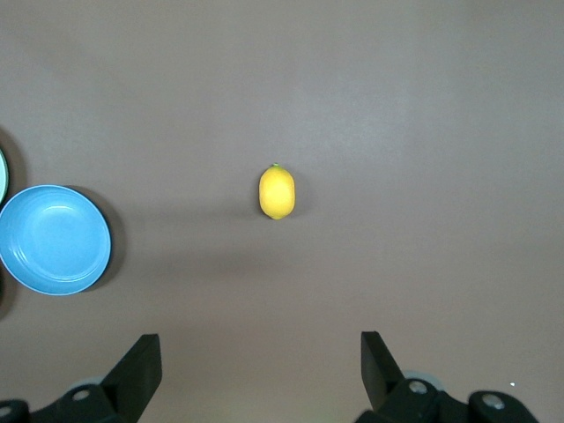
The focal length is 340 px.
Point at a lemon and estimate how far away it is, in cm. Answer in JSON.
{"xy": [277, 194], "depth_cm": 54.8}
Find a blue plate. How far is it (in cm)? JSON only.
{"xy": [55, 242], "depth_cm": 61.0}
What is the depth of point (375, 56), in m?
0.57
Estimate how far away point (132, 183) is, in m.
0.60
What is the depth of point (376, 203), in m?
0.61
